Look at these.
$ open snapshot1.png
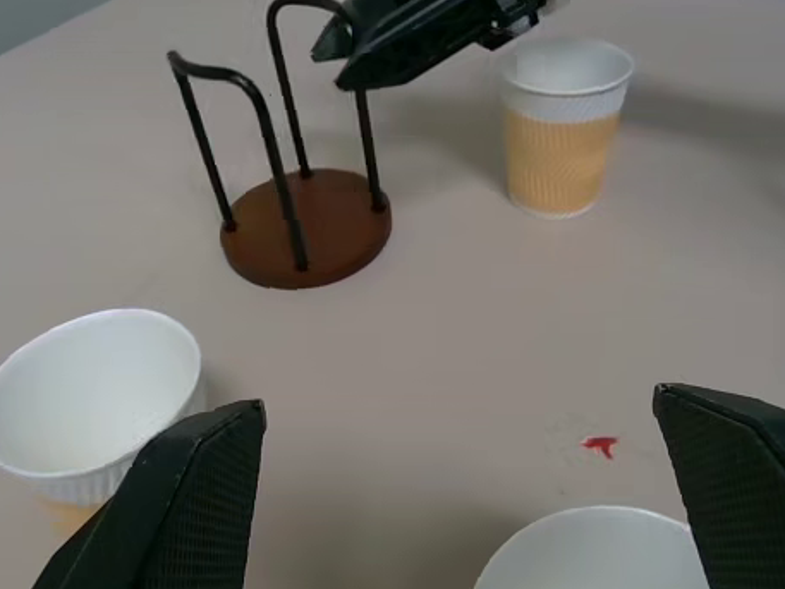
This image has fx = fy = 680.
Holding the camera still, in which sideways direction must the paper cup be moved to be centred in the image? left
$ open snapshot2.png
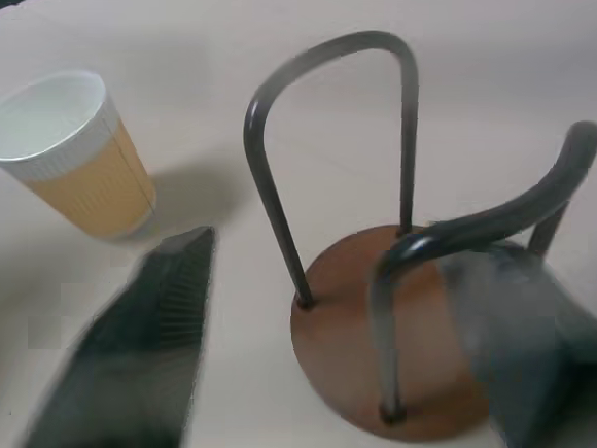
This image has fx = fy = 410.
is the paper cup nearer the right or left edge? left
